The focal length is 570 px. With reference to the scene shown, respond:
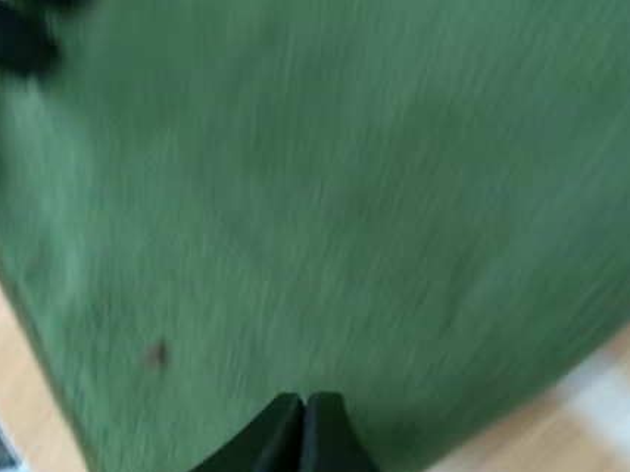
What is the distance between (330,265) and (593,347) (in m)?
0.054

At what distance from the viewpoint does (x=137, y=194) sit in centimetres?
14.8

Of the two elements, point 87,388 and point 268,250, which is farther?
point 87,388

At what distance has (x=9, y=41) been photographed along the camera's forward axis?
0.164 m

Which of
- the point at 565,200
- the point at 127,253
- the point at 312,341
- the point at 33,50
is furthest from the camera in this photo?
the point at 33,50

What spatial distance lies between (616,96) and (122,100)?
120 mm

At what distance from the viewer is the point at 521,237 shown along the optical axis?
0.100 metres

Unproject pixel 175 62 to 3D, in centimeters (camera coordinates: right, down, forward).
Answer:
(-3.4, -4.3, 14.9)

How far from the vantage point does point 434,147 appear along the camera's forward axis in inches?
4.33

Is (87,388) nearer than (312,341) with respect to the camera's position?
No

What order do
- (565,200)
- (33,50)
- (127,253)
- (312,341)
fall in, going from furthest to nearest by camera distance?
1. (33,50)
2. (127,253)
3. (312,341)
4. (565,200)

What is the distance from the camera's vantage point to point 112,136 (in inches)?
6.19

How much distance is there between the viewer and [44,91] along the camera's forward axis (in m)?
0.176

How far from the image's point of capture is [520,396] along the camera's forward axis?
4.13 inches

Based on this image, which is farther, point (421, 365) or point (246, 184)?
point (246, 184)

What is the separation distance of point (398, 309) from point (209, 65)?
77 millimetres

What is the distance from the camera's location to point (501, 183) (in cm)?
10.3

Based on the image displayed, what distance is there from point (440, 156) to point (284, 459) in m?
0.062

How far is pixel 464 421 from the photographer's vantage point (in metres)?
0.106

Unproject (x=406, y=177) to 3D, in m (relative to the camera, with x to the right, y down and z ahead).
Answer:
(0.018, -0.012, 0.112)

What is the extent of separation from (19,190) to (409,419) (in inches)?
5.09

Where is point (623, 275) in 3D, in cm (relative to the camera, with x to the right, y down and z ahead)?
(5.2, 0.7, 9.1)
